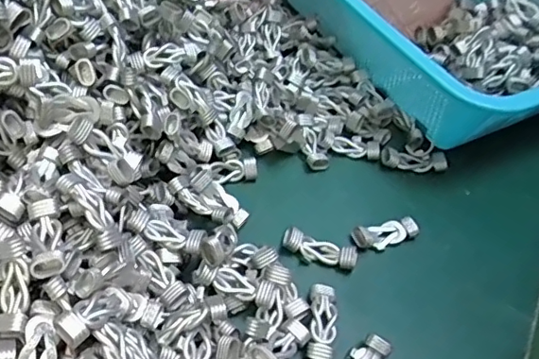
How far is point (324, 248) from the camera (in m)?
0.327
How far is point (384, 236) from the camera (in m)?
0.338
